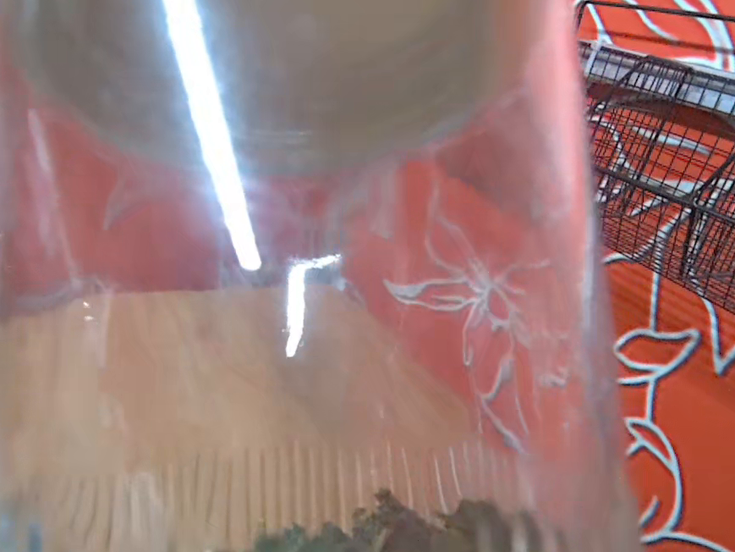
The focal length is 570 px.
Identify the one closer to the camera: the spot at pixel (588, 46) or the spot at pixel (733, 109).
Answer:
spot at pixel (733, 109)
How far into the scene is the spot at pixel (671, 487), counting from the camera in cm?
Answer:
56.9
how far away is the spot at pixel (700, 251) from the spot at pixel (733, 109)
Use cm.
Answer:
11.4
